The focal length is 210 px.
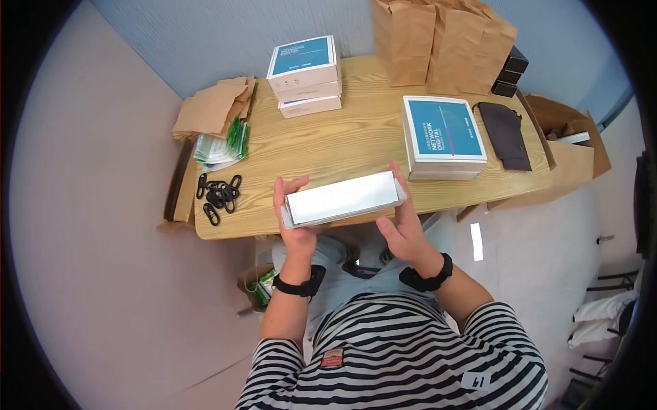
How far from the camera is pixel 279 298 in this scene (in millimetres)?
375

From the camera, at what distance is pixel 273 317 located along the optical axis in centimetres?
36.4

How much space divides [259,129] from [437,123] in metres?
0.500

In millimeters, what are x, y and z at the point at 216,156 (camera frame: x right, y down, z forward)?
(-351, -150, 563)

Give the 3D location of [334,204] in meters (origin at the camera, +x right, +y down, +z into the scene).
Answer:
(0.004, -0.001, 0.319)

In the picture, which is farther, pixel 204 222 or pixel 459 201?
pixel 204 222

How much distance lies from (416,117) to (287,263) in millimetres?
401

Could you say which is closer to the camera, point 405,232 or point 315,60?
point 405,232

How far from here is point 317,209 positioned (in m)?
0.321

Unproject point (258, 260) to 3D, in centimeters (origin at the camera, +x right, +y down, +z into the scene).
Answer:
(-47.2, 36.0, 127.6)

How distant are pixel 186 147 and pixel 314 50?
0.567 meters

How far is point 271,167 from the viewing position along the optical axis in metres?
0.542

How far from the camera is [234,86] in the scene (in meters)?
0.618

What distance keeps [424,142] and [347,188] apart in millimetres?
207

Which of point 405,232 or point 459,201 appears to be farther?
point 459,201

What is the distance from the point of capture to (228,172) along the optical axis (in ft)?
1.857

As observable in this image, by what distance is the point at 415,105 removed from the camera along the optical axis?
1.353 feet

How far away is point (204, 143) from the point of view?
1.818 feet

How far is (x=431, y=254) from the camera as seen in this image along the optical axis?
0.332 m

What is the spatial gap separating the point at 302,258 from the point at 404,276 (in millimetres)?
212

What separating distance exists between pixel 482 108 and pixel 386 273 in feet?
1.971

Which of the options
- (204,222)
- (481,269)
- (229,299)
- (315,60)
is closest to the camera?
(315,60)

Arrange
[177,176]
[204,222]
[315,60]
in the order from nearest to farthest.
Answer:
[315,60], [204,222], [177,176]
